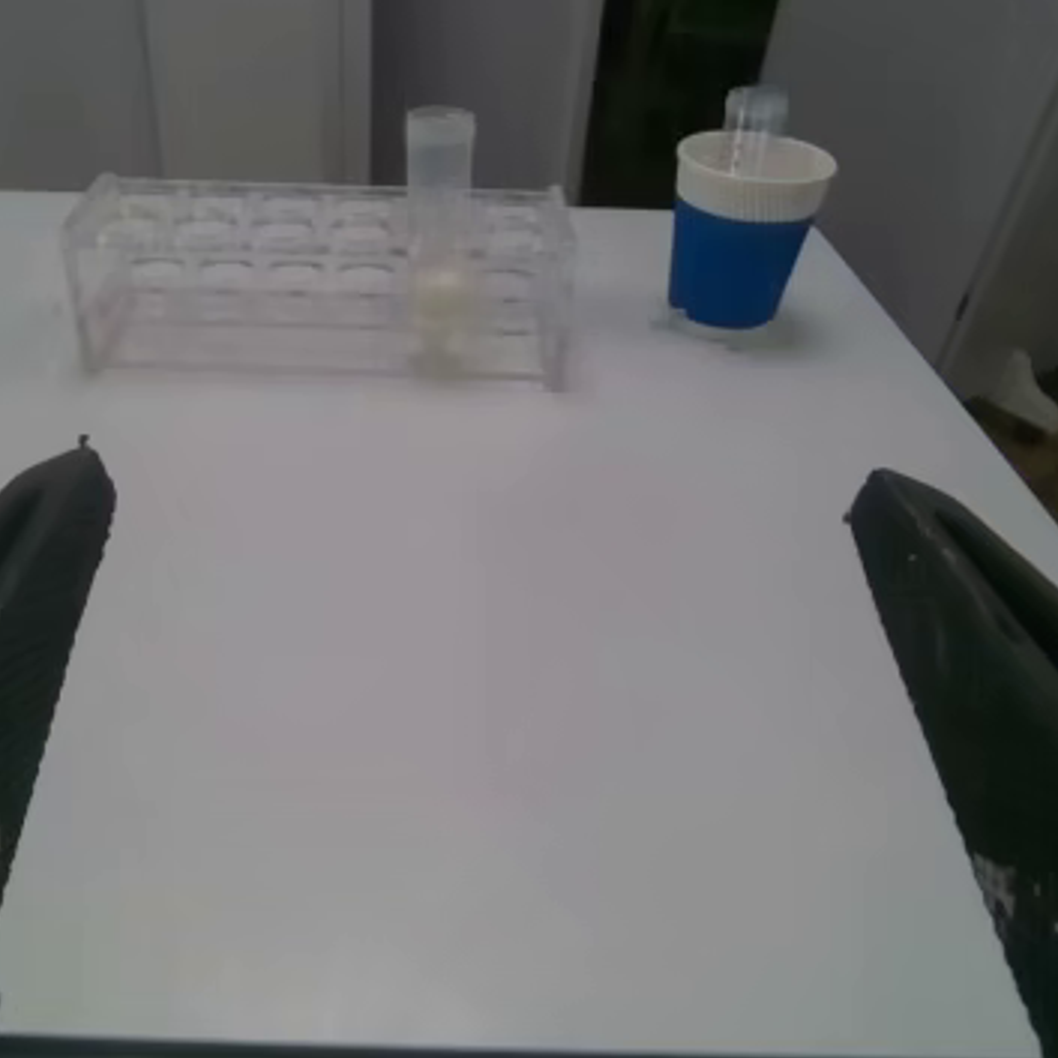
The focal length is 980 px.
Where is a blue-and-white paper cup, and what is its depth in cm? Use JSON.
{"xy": [744, 214], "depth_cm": 47.7}
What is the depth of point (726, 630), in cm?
35.5
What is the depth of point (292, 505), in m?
0.407
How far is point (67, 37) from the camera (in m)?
1.270
